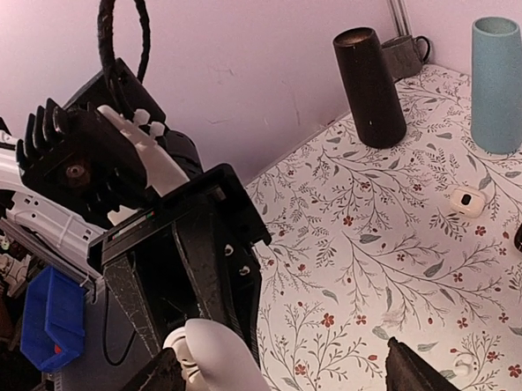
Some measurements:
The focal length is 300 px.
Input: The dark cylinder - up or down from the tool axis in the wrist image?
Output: up
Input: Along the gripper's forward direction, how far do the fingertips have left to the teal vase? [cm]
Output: 29.5 cm
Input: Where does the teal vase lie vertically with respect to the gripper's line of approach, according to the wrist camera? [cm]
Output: 11.7 cm up
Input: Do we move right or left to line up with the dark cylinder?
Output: right
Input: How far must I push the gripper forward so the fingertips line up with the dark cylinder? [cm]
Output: 40.7 cm
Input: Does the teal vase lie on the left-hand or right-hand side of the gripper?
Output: right
